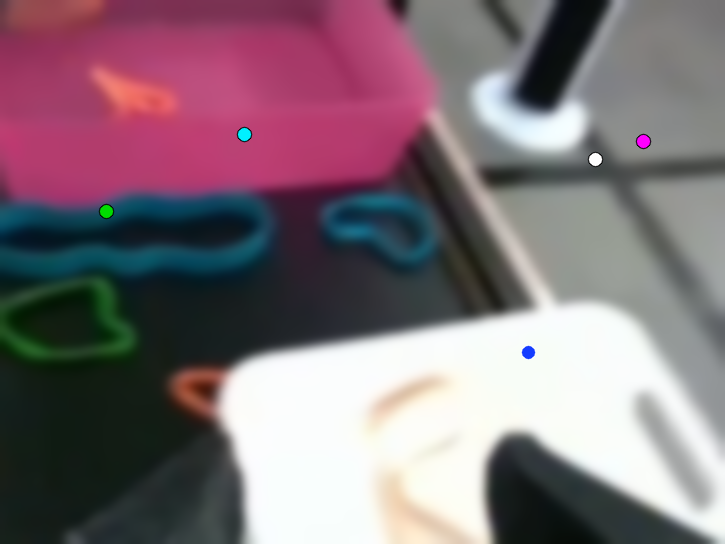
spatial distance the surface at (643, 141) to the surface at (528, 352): 198.5 cm
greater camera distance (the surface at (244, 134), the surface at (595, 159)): The surface at (595, 159)
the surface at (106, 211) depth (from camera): 44.5 cm
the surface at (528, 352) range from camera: 36.9 cm
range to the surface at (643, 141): 220.7 cm
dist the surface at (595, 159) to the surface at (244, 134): 178.8 cm
